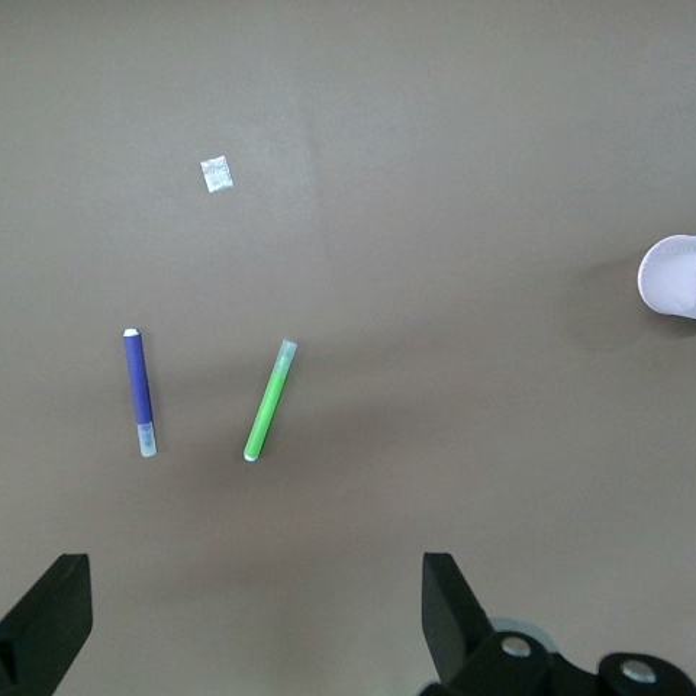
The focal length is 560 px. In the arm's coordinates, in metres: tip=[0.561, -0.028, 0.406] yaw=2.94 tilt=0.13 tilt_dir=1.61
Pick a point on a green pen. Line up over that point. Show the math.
Green pen: at (280, 370)
Where the gripper would land: (270, 329)
Gap right in the picture ≈ 0.009 m
Gap up in the picture ≈ -0.041 m
Picture right, in the arm's axes = (cos(yaw), sin(yaw)) = (cos(2.94), sin(2.94)) = (-0.980, 0.200)
Picture up, in the arm's axes = (-sin(yaw), cos(yaw)) = (-0.200, -0.980)
Move = gap right * picture right + gap up * picture up = 0.009 * (-0.980, 0.200) + (-0.041) * (-0.200, -0.980) = (-0.001, 0.042) m
Target = tip + move = (0.561, -0.028) + (-0.001, 0.042) = (0.560, 0.014) m
Length of the move = sqrt((-0.001)^2 + 0.042^2) = 0.042 m
Lined up before the move (within 0.02 m)? 0.042 >= 0.02, so no
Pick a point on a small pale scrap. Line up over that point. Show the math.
Small pale scrap: at (216, 170)
Where the gripper would land: (270, 329)
Gap right in the picture ≈ -0.046 m
Gap up in the picture ≈ 0.155 m
Picture right, in the arm's axes = (cos(yaw), sin(yaw)) = (cos(2.94), sin(2.94)) = (-0.980, 0.200)
Picture up, in the arm's axes = (-sin(yaw), cos(yaw)) = (-0.200, -0.980)
Move = gap right * picture right + gap up * picture up = -0.046 * (-0.980, 0.200) + 0.155 * (-0.200, -0.980) = (0.014, -0.161) m
Target = tip + move = (0.561, -0.028) + (0.014, -0.161) = (0.575, -0.189) m
Length of the move = sqrt(0.014^2 + (-0.161)^2) = 0.162 m
Lined up before the move (within 0.02 m)? 0.162 >= 0.02, so no
